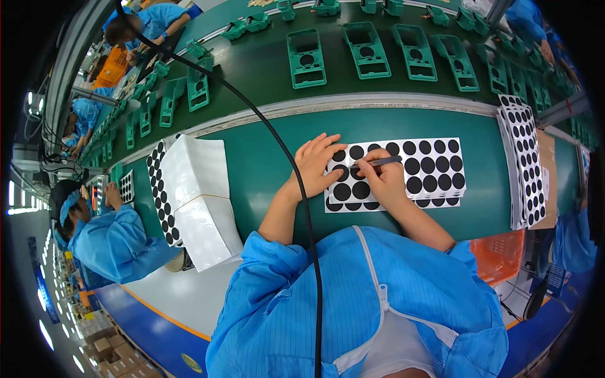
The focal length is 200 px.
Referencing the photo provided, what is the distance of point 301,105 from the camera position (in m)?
0.409

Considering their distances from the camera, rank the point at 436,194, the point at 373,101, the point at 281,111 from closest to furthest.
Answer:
the point at 436,194 < the point at 373,101 < the point at 281,111

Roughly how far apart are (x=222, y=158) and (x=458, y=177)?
54.7 centimetres

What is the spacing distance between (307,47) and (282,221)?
0.458 metres

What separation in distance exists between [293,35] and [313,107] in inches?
9.53

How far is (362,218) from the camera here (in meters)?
0.379

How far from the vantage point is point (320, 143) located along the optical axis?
14.70 inches

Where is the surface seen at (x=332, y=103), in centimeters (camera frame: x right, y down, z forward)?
(5.6, -20.5, 39.4)

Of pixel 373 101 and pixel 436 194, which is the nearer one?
pixel 436 194

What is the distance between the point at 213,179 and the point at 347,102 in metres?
0.347

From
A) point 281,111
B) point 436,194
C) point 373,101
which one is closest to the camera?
point 436,194

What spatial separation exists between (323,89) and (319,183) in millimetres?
261

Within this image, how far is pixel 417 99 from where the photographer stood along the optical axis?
1.155 ft

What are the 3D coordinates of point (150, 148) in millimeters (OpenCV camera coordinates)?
(-572, -176, 526)

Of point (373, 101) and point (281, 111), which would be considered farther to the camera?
point (281, 111)

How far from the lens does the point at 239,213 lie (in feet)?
1.445

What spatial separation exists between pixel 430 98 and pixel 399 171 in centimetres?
24.1

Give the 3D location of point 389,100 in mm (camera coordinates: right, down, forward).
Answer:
(184, -213, 367)

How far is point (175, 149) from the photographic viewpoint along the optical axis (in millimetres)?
377

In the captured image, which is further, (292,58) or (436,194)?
(292,58)

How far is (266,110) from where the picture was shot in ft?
1.391

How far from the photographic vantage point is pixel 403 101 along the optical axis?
0.359m

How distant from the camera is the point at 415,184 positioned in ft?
1.138
